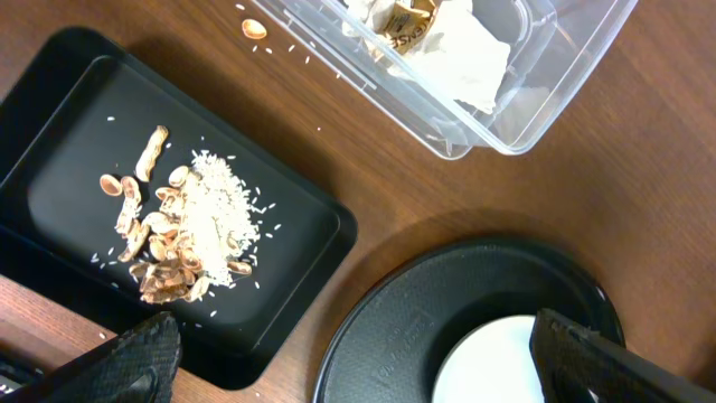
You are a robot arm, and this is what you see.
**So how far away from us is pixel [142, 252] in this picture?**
315 mm

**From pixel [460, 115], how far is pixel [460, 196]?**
137 mm

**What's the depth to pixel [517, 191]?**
386 mm

